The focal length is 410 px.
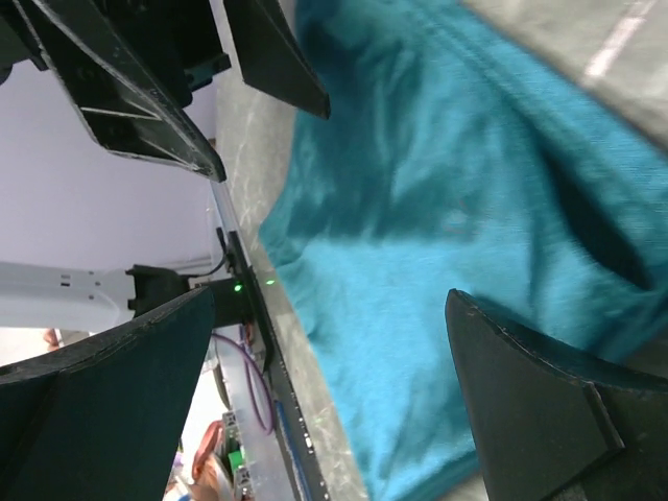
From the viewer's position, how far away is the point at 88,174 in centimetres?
65.0

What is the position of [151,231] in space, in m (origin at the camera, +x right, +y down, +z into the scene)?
(-0.363, -0.033, 0.781)

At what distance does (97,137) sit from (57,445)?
173 millimetres

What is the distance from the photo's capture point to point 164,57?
0.214 metres

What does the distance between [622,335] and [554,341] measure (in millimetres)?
26

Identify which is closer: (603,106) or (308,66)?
(603,106)

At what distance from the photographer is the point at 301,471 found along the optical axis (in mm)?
428

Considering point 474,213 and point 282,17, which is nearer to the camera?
point 474,213

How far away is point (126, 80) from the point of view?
16.9 cm

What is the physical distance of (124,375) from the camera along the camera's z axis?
0.091 meters

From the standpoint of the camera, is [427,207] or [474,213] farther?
[427,207]

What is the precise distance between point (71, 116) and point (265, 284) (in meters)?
0.392

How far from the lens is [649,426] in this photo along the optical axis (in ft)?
0.167

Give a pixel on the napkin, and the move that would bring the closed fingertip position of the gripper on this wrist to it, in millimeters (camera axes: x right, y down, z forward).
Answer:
(438, 209), offset (44, -34, 15)

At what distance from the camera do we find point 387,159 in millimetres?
196

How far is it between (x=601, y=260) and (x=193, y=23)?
23.8 cm

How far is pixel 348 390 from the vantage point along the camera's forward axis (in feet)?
0.871

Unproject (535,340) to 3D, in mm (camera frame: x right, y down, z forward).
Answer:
(44, 21, 94)
